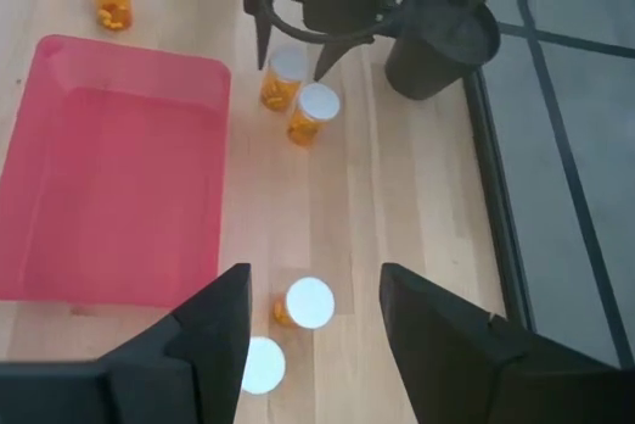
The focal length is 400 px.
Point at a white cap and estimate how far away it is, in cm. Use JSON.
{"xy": [264, 367], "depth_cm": 32.6}
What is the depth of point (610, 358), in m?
1.480
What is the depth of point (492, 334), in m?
0.066
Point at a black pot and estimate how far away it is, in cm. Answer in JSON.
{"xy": [426, 65], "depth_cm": 46.8}
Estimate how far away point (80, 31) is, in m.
0.460
